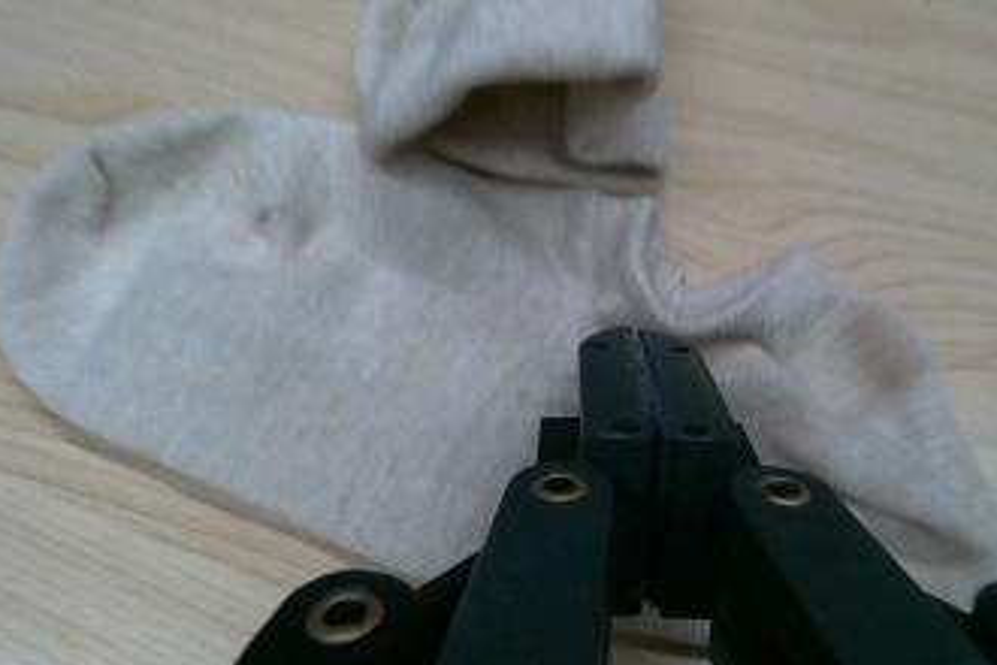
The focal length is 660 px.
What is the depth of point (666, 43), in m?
0.17
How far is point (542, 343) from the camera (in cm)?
10.4
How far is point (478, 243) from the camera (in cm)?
11.3
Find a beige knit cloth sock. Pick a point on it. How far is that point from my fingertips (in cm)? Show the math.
Where the fingertips would meet: pixel (631, 400), depth ≈ 11.2 cm
Beige knit cloth sock: pixel (300, 294), depth ≈ 10.8 cm
Ahead = object depth − fingertip depth = 10.8 − 11.2 = -0.4 cm
Right of the fingertips ≈ -5.5 cm
Down from the fingertips ≈ -1.8 cm
Distance = √(ahead² + right² + down²) = √((-0.4)² + (-5.5)² + (-1.8)²) = 5.8 cm
